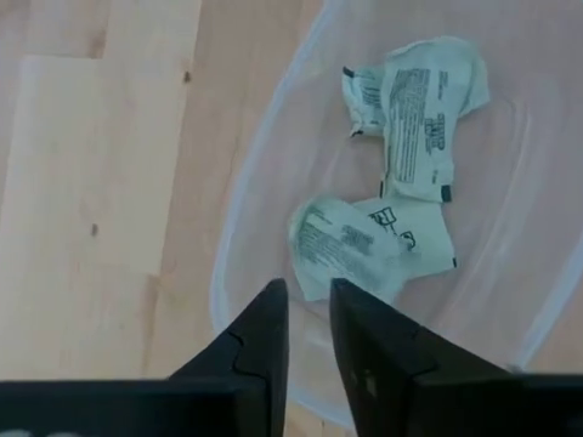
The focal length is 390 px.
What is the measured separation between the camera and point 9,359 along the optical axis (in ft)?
0.623

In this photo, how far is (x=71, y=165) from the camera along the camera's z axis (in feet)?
0.609

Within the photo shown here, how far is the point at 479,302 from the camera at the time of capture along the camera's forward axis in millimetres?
155

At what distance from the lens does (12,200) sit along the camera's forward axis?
0.191 meters

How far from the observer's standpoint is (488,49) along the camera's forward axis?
0.510 feet

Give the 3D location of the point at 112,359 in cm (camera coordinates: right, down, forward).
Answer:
(-8.5, 6.7, 18.0)

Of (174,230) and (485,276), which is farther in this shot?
(174,230)

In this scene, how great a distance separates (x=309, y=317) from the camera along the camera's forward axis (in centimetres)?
16.5

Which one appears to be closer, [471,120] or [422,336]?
[422,336]

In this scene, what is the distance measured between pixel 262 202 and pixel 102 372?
0.369 ft

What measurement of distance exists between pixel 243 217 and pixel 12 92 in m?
0.139

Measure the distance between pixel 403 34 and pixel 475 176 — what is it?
6.4cm

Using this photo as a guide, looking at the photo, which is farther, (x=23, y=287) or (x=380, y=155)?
(x=23, y=287)

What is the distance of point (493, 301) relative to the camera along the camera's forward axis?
0.154 meters

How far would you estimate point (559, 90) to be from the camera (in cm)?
15.2

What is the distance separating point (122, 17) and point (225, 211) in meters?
0.107

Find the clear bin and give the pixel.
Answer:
[558,244]

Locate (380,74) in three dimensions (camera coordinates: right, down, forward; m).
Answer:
(0.034, -0.056, 0.155)
